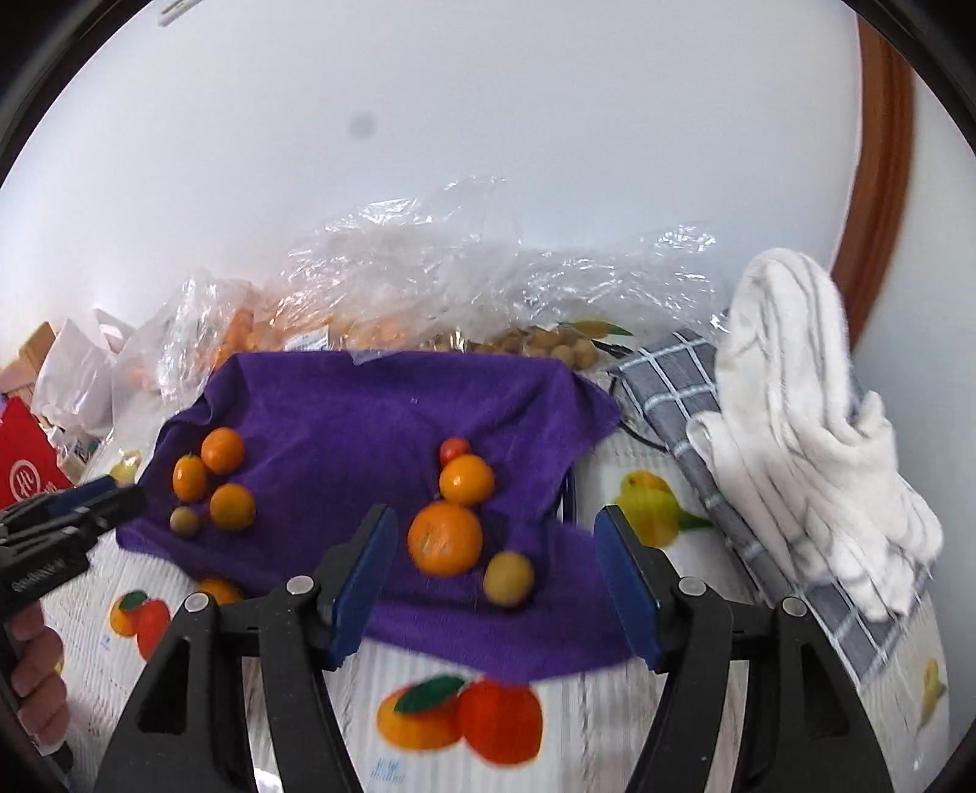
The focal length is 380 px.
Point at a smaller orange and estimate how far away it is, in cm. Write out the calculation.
Pixel: (467, 479)
Edges: (439, 480), (494, 480)
Apparent span = 494 - 439 = 55 px
Actual span ≈ 3.3 cm
Depth = focal length * actual span / apparent span = 380 * 3.3 / 55 = 22.8 cm
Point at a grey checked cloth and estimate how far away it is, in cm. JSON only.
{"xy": [684, 379], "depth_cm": 26.8}
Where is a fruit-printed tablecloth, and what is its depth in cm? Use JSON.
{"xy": [641, 470], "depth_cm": 25.7}
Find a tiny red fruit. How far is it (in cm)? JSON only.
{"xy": [455, 449], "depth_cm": 24.3}
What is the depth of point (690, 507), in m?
0.23
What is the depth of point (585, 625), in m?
0.15
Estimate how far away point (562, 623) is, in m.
0.15
